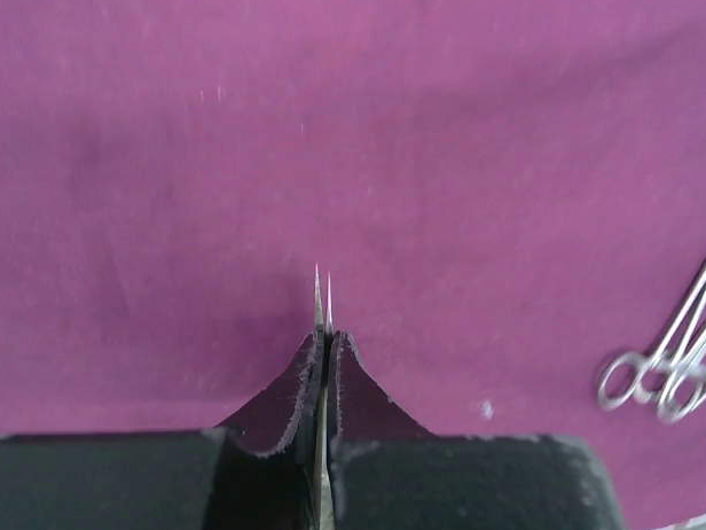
If I'm looking through this camera, how far away is the surface at (25,298)? -> 6 inches
If I'm looking through this camera, how far away is the surface at (541,121)? -> 7 inches
If I'm looking through this camera, how far away is the surface at (502,343)? -> 8 inches
If I'm looking through this camera, how far away is the surface at (594,233)? -> 8 inches
If I'm looking through this camera, how far away is the surface at (77,304)? -> 6 inches
If I'm looking through this camera, how far away is the surface at (203,152)? -> 6 inches
Report the point-to-point distance between the surface at (646,168) and the surface at (541,121). -> 2 inches
From the camera, how far is the surface at (646,168)? -> 7 inches
